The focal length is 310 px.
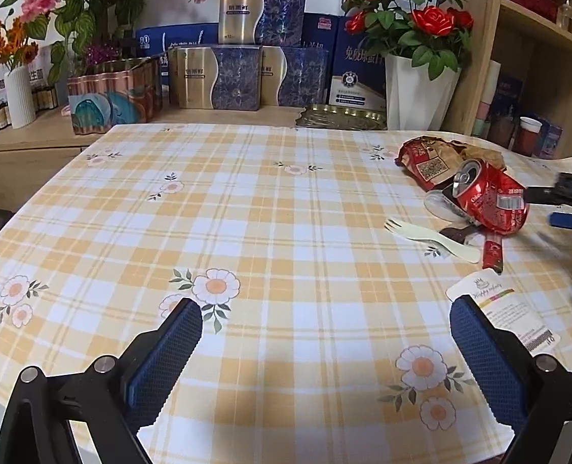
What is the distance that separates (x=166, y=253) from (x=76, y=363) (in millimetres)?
137

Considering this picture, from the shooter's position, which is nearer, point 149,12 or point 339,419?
point 339,419

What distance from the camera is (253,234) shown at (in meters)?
0.31

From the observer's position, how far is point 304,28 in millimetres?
693

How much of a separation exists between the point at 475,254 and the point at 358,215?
0.465ft

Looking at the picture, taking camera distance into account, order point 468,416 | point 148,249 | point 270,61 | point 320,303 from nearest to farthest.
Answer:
point 468,416 < point 320,303 < point 148,249 < point 270,61

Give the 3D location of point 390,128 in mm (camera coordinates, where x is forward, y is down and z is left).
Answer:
(663, -239, -238)

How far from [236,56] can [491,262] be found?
0.69 m

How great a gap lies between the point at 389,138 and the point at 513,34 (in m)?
0.70

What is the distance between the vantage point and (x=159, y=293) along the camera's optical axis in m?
0.24

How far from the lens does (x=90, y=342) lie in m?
0.20

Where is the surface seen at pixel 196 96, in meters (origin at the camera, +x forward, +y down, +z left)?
(0.731, -0.343, 0.240)

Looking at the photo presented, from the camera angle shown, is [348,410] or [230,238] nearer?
[348,410]

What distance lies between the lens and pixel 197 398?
6.92 inches

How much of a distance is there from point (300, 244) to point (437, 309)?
0.469 feet

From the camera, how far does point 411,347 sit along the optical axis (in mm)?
211

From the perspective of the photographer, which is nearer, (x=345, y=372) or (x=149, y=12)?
(x=345, y=372)

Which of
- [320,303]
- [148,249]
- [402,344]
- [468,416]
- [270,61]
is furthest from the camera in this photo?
[270,61]

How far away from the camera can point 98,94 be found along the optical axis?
22.08 inches

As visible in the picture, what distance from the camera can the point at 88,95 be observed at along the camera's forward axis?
0.56m

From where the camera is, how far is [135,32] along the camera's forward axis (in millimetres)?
711

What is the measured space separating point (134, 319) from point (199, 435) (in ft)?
0.35

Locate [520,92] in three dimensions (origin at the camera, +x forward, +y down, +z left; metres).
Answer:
(0.736, -0.454, -0.762)
